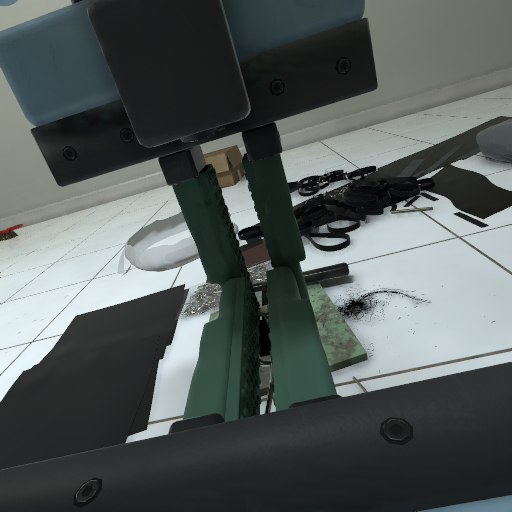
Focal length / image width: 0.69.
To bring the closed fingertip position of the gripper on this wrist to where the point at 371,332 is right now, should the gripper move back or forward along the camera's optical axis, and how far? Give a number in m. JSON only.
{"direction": "forward", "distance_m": 0.343}

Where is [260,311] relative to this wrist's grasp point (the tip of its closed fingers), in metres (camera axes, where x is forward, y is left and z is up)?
(-0.001, 0.001, -0.008)

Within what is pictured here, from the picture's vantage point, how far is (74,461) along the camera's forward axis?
6.5 cm

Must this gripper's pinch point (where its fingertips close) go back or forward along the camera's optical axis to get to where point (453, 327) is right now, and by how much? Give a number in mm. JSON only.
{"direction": "forward", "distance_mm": 307}

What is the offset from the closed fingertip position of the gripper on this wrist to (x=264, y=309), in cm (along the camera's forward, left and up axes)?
(0.0, -0.1, -0.7)

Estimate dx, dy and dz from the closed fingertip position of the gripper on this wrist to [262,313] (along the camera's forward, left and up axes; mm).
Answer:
(-2, 0, -8)

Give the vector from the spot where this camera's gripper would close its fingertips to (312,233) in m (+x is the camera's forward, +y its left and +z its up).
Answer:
(0.704, -0.132, 0.069)

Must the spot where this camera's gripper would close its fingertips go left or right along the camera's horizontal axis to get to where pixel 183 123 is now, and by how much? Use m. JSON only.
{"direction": "left", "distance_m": 0.022}

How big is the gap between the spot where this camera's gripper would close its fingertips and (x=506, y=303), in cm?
46.0

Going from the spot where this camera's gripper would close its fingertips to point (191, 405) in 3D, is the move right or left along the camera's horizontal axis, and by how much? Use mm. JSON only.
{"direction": "left", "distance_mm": 18}

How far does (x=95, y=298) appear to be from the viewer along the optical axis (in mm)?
906

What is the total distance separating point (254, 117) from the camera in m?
0.114

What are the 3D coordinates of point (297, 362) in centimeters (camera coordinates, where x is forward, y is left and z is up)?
(9.1, -1.1, -2.7)

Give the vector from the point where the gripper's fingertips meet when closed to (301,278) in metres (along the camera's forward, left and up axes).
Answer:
(0.000, -0.017, 0.006)

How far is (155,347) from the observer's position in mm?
607

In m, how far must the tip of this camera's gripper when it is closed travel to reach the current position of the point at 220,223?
0.035

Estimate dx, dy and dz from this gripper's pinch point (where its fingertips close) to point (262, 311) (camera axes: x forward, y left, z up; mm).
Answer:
(-1, 0, -8)
